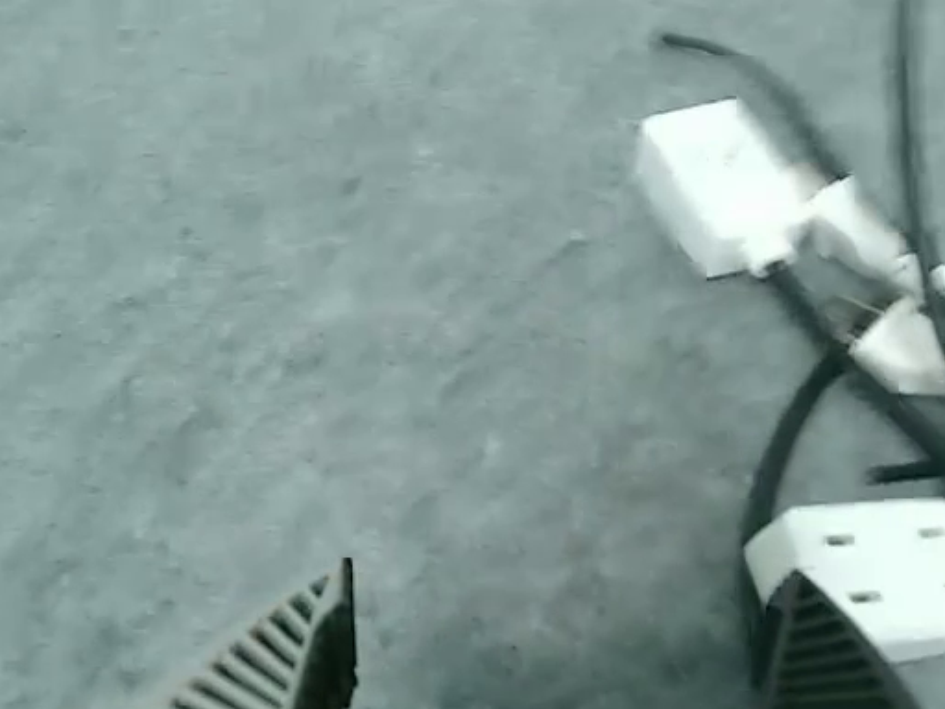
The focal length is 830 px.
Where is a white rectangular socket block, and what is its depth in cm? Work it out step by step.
Location: (722, 191)
Endpoints: (667, 227), (772, 146)
Size in the image = √((772 - 667)² + (227 - 146)²) = 133 px
Physical size ≈ 3.9 cm
Depth = focal length × physical size / size in the image = 830 × 3.9 / 133 = 24.3 cm
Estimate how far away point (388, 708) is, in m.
0.165
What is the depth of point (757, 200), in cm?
22.3
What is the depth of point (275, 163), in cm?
24.0
